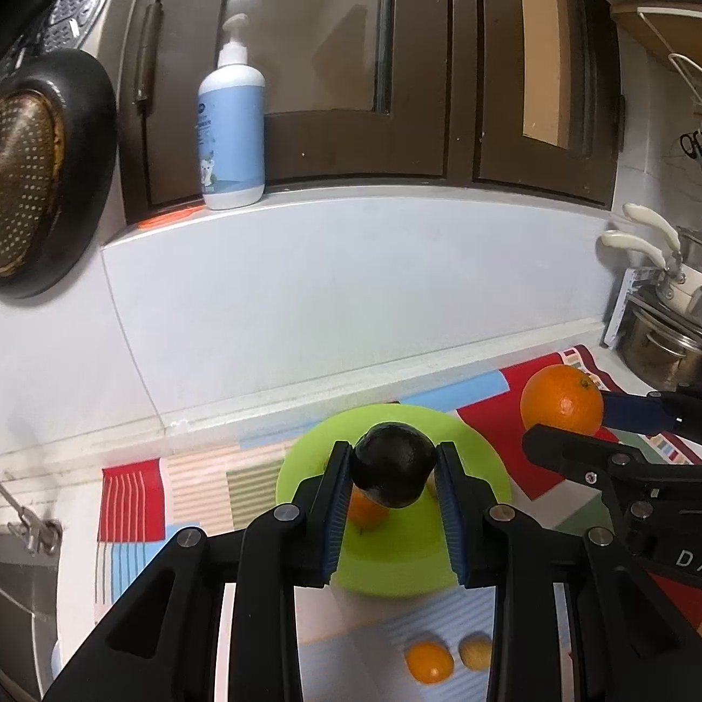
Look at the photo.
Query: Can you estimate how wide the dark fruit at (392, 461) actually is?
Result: Maybe 0.027 meters.
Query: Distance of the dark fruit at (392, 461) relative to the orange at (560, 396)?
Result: Straight line: 0.079 meters.
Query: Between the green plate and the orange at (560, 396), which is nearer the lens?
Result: the orange
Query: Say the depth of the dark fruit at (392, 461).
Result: Estimated at 0.104 meters.
